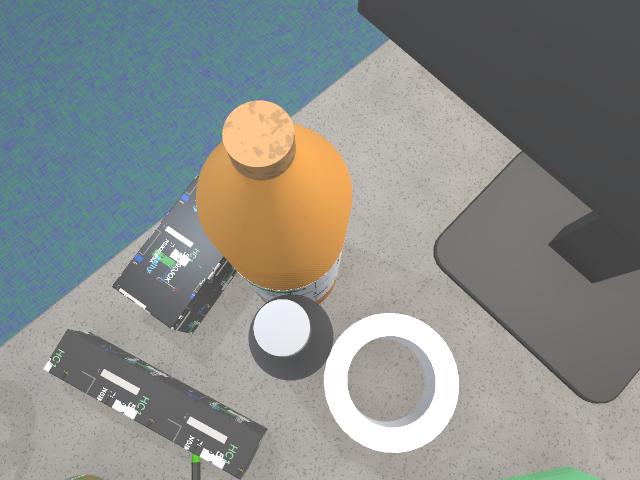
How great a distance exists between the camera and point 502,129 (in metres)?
0.413

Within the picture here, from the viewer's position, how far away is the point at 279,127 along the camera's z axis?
0.714 ft

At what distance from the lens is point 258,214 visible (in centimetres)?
25.1

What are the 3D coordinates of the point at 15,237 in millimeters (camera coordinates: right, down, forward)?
(-707, -6, 1213)

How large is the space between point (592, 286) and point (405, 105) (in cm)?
26.2

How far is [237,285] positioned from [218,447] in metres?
0.151

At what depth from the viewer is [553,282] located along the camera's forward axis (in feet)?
1.662

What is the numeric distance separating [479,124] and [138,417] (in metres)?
0.438

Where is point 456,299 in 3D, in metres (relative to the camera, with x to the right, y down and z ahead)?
(0.134, 0.058, 0.513)

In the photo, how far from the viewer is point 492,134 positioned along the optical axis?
55.3 centimetres

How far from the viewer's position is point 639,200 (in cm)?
35.5

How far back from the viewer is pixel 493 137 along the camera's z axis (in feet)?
1.812

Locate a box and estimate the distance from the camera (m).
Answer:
(157, 401), 0.443 m

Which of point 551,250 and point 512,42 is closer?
point 512,42

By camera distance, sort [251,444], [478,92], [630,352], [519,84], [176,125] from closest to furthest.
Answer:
[519,84], [478,92], [251,444], [630,352], [176,125]

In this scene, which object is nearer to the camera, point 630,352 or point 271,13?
point 630,352

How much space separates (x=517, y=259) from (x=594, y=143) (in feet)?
0.606

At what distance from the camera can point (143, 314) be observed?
0.509m
